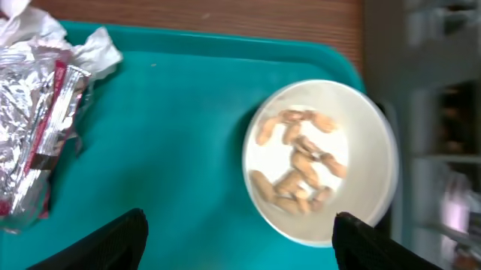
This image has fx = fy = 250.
Query: Is the teal tray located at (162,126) positioned to the left or right of the gripper in this frame?
Result: left
Query: how far r the fingers from the silver foil wrapper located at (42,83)
Report lengths in centimeters. Number only.
Result: 13
Query: Along the gripper's forward direction, how far do the fingertips have left to the bowl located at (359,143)? Report lengths in centimeters. Number only.
Result: 11
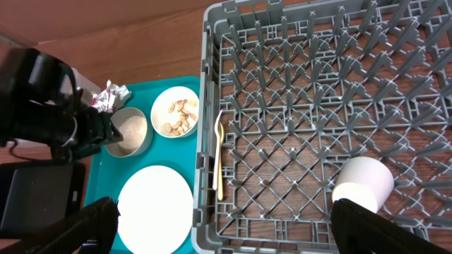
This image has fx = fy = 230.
Query: Is the white cup positioned to the left or right of the gripper in this frame?
Result: right
Query: how far r the fingers from the yellow utensil located at (220,125)
Report lengths in centimeters. Number only.
Result: 38
Query: Along the gripper's forward direction, how far do the fingertips have left to the white cup? Report lengths in centimeters. Number only.
Result: 18
